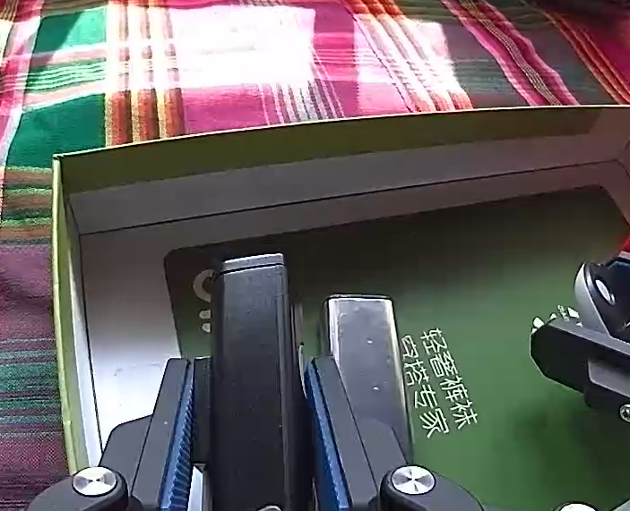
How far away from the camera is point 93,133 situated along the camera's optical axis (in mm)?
190

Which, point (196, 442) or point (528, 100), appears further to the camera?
point (528, 100)

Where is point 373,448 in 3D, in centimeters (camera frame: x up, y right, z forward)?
(-3.3, 1.0, 9.0)

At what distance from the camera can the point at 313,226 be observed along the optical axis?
182 millimetres

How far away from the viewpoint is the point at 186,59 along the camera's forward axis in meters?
0.228

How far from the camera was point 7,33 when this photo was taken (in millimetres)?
226

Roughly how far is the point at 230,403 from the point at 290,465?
0.056 ft

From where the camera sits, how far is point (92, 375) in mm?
138

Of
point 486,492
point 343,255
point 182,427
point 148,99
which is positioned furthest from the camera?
point 148,99

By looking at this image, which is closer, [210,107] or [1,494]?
[1,494]

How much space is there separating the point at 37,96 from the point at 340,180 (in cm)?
13.1

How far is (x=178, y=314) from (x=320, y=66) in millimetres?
139

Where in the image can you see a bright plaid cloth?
(265,56)

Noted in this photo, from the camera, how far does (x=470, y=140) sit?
0.187 m

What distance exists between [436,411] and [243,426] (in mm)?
71

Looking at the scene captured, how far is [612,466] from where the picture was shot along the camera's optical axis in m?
0.148

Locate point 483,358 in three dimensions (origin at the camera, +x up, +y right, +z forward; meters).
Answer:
(-0.032, 0.053, 0.164)

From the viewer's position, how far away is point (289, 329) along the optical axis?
0.113m
